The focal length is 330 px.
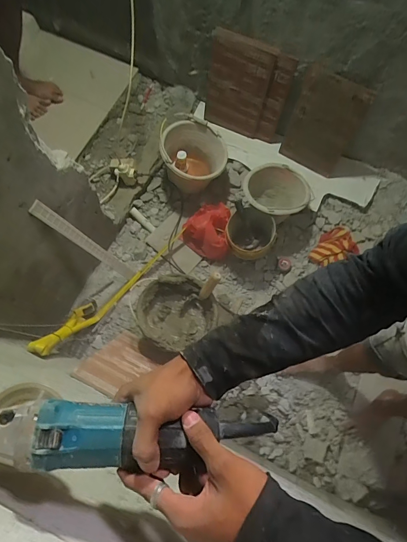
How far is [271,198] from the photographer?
53.17 inches

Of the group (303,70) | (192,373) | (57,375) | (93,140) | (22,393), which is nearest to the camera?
(192,373)

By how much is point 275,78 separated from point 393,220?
750 millimetres

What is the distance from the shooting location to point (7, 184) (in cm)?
74.2

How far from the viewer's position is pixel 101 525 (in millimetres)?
380

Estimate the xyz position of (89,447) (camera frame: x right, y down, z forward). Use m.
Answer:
(-0.113, 0.175, 0.329)

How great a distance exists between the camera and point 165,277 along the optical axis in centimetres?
114.0

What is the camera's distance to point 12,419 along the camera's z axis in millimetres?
340

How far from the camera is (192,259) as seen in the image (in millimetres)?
1367

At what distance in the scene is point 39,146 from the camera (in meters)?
0.789

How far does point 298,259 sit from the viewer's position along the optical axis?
137.5 cm

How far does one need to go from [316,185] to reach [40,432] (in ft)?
4.321

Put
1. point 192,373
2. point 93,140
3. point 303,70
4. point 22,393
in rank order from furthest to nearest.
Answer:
point 93,140, point 303,70, point 22,393, point 192,373

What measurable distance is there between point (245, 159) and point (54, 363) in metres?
1.075

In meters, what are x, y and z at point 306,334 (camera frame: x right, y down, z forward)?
(0.116, 0.071, 0.373)

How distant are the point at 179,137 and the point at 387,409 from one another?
4.114ft

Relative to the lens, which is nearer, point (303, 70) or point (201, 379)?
point (201, 379)

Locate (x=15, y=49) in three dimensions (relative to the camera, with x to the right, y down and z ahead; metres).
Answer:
(-0.694, -0.817, 1.225)

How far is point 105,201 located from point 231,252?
56.0 cm

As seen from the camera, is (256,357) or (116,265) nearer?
(256,357)

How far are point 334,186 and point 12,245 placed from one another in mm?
1187

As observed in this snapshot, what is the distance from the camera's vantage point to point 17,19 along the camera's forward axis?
1.125m

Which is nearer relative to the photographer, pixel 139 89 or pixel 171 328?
pixel 171 328
